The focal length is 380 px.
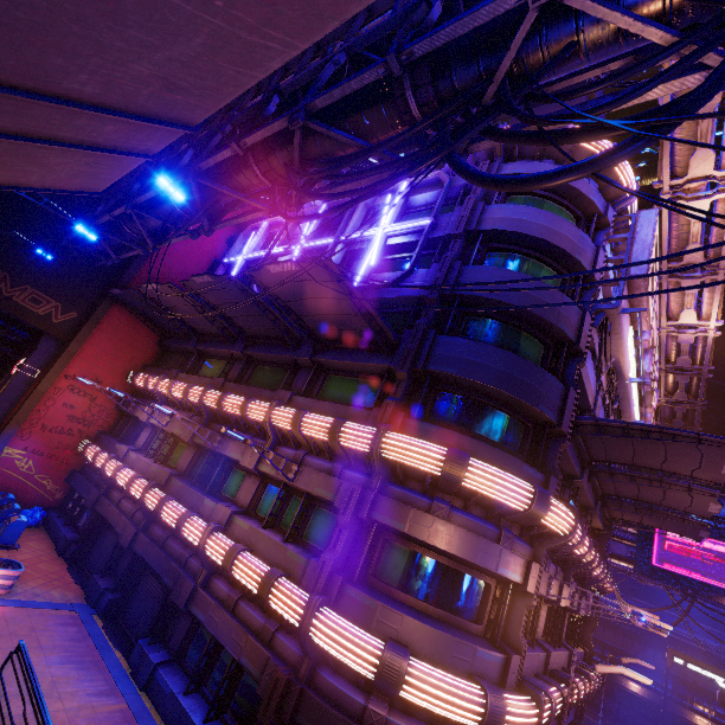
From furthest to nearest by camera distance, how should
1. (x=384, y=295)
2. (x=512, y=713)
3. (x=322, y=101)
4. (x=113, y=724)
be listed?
(x=384, y=295) > (x=113, y=724) > (x=512, y=713) > (x=322, y=101)

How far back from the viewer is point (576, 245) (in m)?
13.6

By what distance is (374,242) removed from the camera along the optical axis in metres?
16.7

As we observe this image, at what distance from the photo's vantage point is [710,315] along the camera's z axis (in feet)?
69.8

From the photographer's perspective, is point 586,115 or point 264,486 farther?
point 264,486

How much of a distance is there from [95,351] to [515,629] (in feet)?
81.4

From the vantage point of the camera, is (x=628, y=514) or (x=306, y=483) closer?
(x=306, y=483)

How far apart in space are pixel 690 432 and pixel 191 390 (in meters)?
19.3

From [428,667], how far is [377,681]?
1155mm

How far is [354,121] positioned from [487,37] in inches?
117

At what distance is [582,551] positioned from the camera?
41.7ft

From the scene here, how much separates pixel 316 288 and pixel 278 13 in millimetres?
8777

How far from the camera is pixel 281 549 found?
37.4 feet

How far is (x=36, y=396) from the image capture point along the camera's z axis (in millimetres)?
20533

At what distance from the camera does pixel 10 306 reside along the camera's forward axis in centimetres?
2090

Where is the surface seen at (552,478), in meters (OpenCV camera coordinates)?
(5.60, 3.41, 11.14)

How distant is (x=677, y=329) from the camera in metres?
22.7

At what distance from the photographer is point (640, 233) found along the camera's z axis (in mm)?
14298

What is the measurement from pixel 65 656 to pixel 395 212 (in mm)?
19531

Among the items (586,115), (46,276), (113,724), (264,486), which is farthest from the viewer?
(46,276)

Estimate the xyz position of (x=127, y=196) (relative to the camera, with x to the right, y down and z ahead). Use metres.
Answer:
(-10.18, -7.19, 16.47)

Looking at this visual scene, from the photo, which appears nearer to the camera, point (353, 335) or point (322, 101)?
point (322, 101)

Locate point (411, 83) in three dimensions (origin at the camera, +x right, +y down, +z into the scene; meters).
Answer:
(0.90, -5.09, 6.94)
